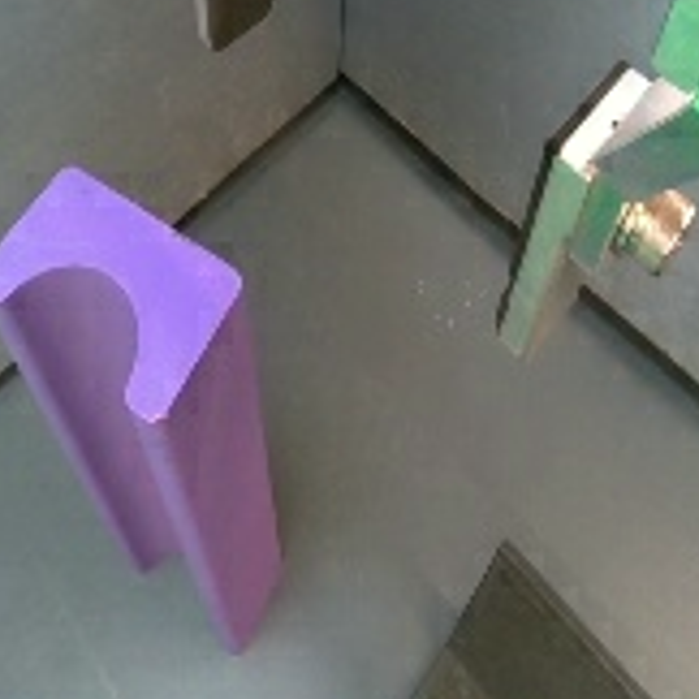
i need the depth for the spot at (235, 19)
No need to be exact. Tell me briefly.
It's 16cm away.
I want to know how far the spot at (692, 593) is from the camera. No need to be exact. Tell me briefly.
I'd say 29cm.
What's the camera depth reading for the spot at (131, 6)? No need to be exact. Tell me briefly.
It's about 33cm away.
